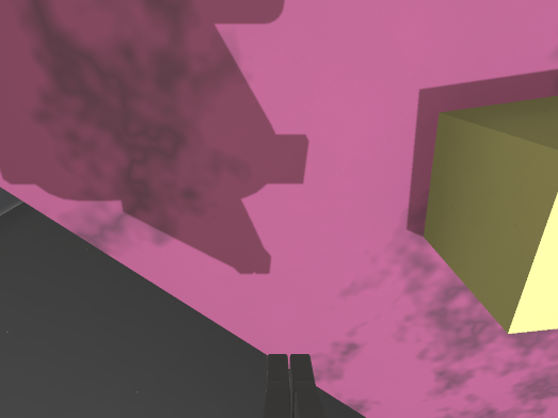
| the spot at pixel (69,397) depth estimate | 15.0 in |
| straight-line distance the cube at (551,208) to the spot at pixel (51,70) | 6.1 in |
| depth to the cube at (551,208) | 2.8 in |
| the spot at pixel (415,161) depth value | 4.9 in |
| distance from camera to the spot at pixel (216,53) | 4.1 in |
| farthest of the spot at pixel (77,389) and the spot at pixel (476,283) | the spot at pixel (77,389) |
